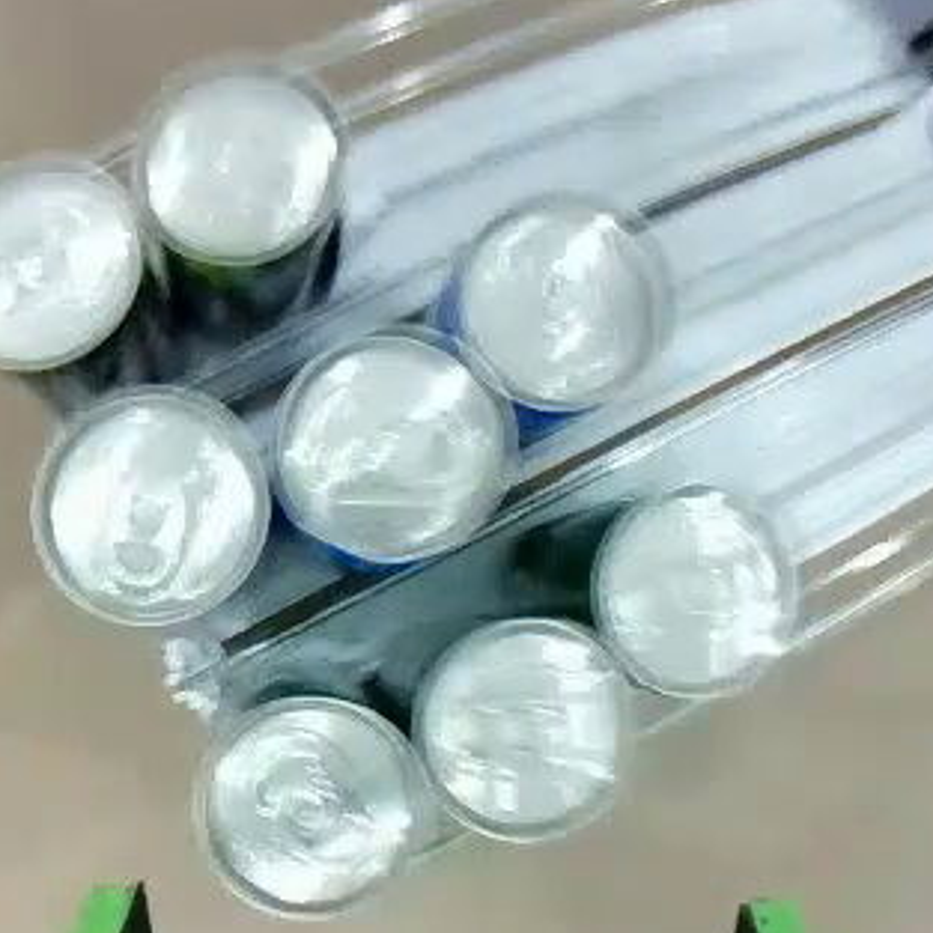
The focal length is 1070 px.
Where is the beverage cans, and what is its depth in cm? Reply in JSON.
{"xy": [388, 445], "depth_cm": 23.4}
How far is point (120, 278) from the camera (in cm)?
23.8
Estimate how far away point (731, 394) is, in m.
0.39
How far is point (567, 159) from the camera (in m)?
0.37
